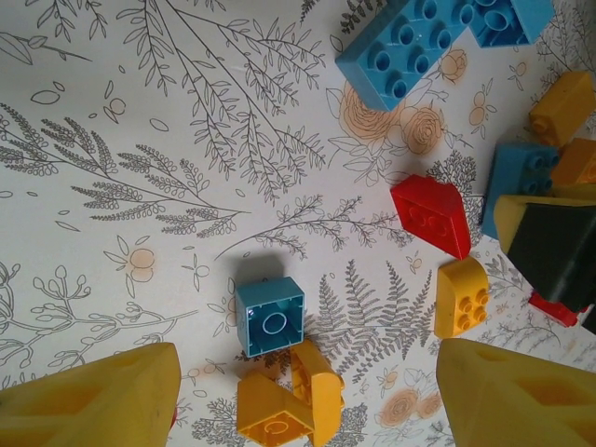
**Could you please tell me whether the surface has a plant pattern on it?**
Yes, it does.

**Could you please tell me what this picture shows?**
It shows colourful toy building bricks scattered on a pale surface printed with plants and flowers.

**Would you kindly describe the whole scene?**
Blue, red and yellow-orange toy bricks lie on a pale surface decorated with line drawings of leaves, ferns and peach-coloured flowers. Most of them are towards the right and the bottom of the view. Two yellow gripper fingers reach in from the lower corners.

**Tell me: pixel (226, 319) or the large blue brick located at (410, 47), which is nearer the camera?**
The large blue brick located at (410, 47)

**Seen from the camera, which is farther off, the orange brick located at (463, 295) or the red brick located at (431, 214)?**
The orange brick

